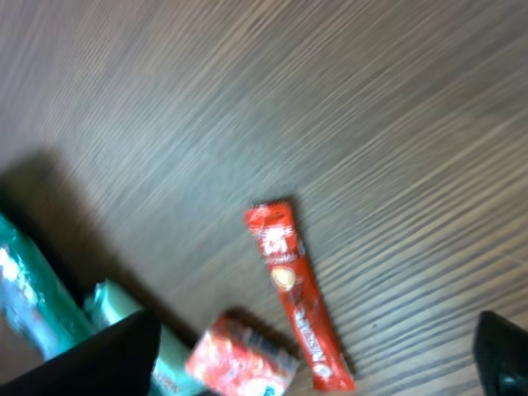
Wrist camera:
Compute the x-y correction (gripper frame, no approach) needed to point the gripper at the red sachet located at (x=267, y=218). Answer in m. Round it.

Left 0.03 m, down 0.04 m

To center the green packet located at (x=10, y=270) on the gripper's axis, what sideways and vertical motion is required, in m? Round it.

Left 0.23 m, down 0.09 m

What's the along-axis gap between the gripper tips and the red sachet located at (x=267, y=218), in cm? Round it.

13 cm

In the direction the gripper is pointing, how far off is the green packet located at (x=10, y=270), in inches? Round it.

6 in

